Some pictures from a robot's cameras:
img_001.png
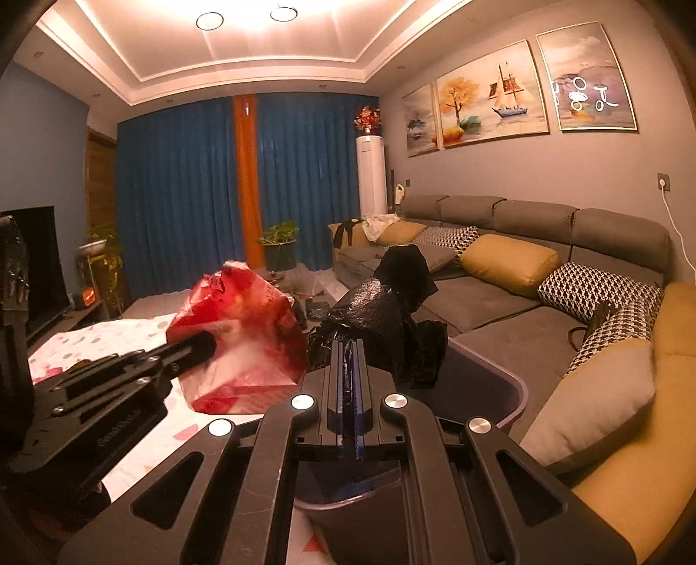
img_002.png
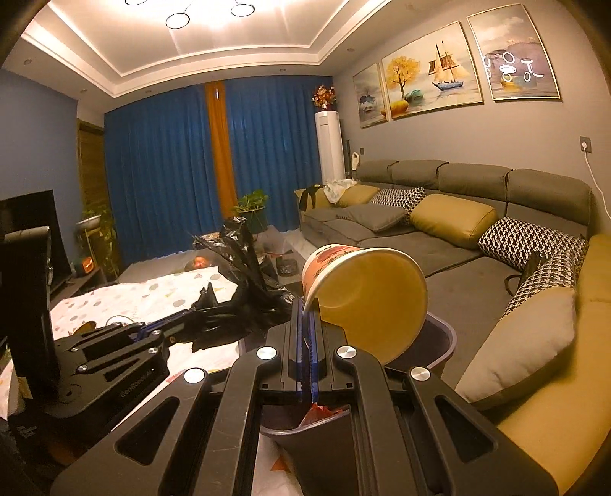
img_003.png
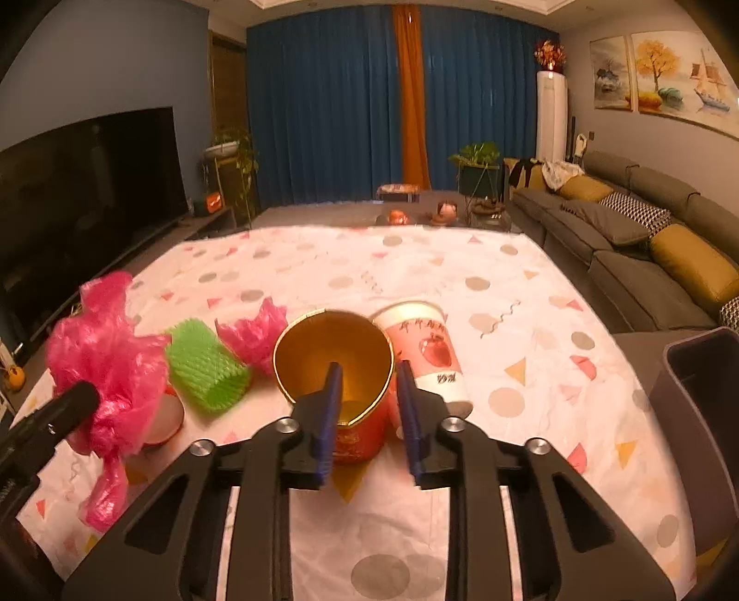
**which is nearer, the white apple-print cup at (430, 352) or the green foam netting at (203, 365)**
white apple-print cup

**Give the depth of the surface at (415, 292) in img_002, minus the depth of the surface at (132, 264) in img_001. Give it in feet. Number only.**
-8.1

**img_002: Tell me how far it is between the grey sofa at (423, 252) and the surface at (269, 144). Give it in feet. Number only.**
8.7

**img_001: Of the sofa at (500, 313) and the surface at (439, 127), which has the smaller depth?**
sofa at (500, 313)

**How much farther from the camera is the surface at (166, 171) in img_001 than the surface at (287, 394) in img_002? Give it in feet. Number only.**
8.0

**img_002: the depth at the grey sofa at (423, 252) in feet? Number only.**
4.0

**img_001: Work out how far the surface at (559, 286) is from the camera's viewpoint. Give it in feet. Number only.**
3.2

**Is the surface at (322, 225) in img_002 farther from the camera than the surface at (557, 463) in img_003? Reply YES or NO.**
YES

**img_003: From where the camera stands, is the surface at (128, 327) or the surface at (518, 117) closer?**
surface at (128, 327)

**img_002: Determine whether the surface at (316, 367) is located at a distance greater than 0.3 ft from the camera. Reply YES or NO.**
NO

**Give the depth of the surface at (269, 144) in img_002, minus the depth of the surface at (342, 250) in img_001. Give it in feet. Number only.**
1.6

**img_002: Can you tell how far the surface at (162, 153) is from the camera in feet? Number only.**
8.7

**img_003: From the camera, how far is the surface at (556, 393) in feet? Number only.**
0.6

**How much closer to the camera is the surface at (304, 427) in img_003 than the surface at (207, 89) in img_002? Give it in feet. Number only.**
8.2

